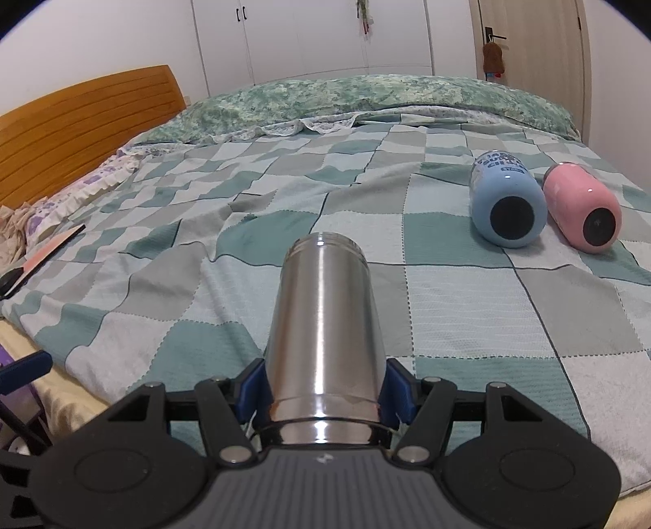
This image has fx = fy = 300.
1. Has pixel (444, 170) got more than 0.72 m of space between it and the camera? Format: JSON
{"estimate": false}
2. Has pixel (167, 172) got more than 0.54 m of space between it and the camera? Format: JSON
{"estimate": true}
3. Has pixel (502, 342) got more than 0.1 m of space between it and the camera? Format: JSON
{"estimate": true}
4. Has pixel (311, 92) got more than 2 m of space between it and the camera? Format: JSON
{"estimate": false}
5. Has pixel (356, 391) got more than 0.06 m of space between it and the camera? Format: JSON
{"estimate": true}
6. Has pixel (217, 269) got more than 0.5 m of space between it and the camera? Format: JSON
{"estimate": false}
7. dist pixel (286, 46) to pixel (444, 170), in m? A rough figure will do. Format: JSON
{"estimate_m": 2.05}
8. How far does the camera sit from pixel (286, 46), in m? A rough figure will do. Format: JSON
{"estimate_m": 1.62}
